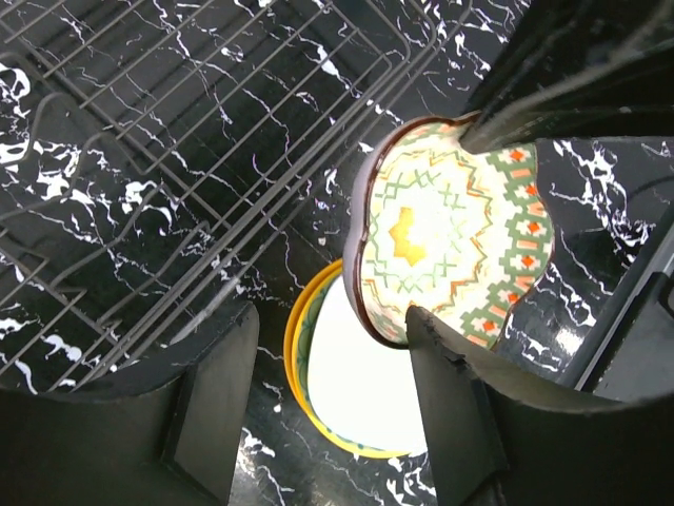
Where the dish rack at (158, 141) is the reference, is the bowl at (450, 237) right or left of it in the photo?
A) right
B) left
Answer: A
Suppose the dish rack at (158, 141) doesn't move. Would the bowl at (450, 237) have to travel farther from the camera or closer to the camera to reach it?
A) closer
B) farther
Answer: B
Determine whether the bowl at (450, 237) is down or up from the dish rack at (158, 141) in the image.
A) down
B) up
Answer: A
